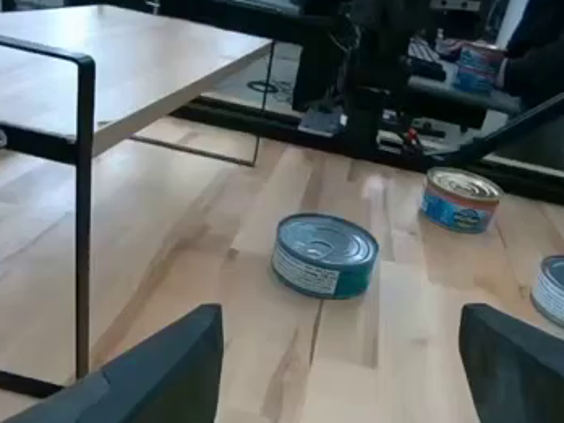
width of the teal tin at <326, 250> in scene (cm):
8
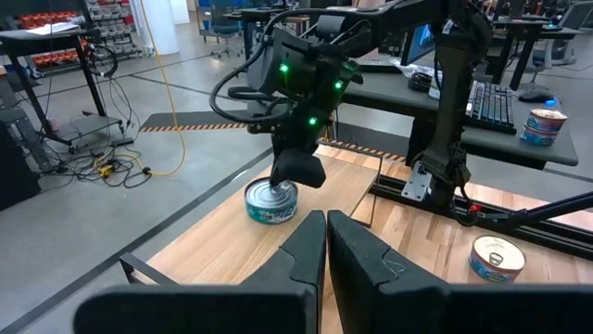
width of the tin at <271, 200> in scene (cm):
8
